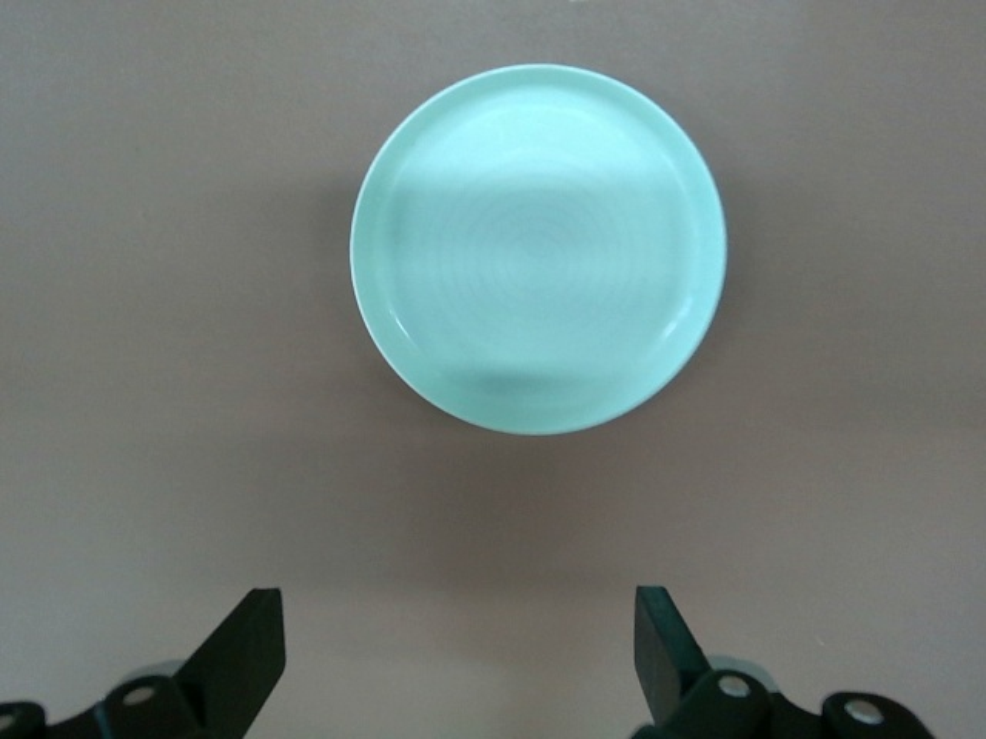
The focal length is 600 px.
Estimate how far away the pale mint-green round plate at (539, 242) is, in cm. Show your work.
Actual span ≈ 18.6 cm
Opposite edges: (352, 249), (724, 249)
Apparent span = 724 - 352 = 372 px
Distance = focal length · actual span / apparent span = 600 · 18.6 / 372 = 30.0 cm
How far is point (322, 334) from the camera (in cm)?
33.6
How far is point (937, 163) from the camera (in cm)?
28.4
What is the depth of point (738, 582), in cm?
40.1
